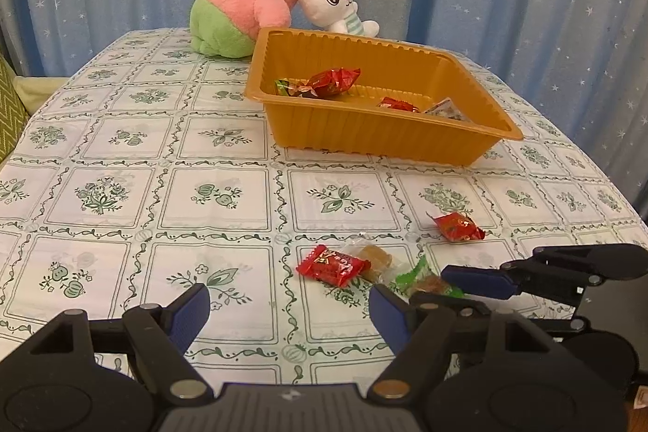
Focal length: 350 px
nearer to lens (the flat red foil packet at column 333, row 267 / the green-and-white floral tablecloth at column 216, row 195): flat red foil packet
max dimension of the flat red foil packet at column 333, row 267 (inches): 1.5
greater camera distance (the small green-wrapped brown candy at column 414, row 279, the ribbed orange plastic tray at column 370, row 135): ribbed orange plastic tray
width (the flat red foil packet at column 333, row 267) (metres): 0.022
